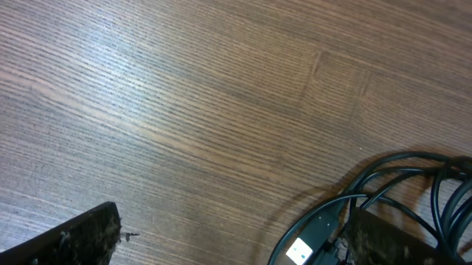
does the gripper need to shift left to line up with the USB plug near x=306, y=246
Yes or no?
No.
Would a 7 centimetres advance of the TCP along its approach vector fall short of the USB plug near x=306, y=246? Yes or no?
No.
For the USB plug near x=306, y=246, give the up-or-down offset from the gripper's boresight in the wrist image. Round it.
6 centimetres down.
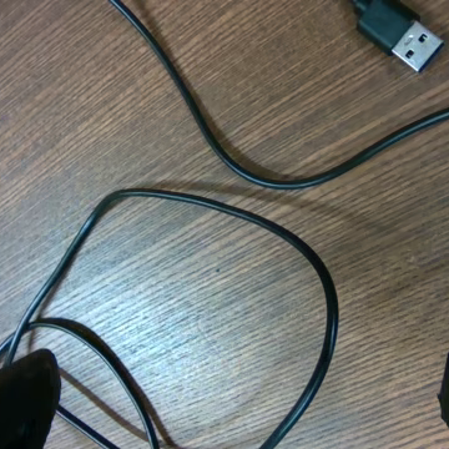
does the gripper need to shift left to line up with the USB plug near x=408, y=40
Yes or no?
No.
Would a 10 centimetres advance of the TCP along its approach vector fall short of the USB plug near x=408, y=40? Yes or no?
No.
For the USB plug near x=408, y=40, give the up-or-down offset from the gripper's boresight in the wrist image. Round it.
7 centimetres up.
